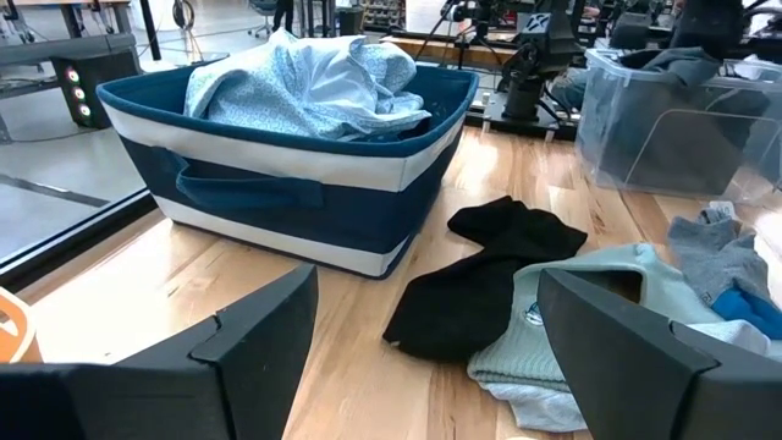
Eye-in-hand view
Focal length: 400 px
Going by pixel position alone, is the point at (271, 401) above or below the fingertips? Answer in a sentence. The point at (271, 401) appears below the fingertips in the image.
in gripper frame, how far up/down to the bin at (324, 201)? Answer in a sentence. The up/down move of the end effector in its own frame that lines it up with the bin at (324, 201) is 27 millimetres down.
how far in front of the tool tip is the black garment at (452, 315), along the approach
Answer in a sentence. The black garment at (452, 315) lies ahead of the gripper tips, along the gripper axis, by 148 millimetres.
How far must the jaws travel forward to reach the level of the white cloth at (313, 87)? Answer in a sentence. Moving straight along its axis, the tool tip reaches the level of the white cloth at (313, 87) after 279 millimetres.
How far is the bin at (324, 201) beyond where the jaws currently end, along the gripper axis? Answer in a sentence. The forward distance from the fingertips along the tool axis to the bin at (324, 201) is 178 millimetres.
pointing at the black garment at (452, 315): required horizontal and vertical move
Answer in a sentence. The gripper is lined up with the black garment at (452, 315) once it moves 31 millimetres right and 104 millimetres down.
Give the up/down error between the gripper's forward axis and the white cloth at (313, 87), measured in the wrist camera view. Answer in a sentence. Seen from the wrist camera, the white cloth at (313, 87) sits off the gripper axis vertically, at 50 millimetres up.
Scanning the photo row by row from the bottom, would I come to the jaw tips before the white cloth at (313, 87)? Yes.
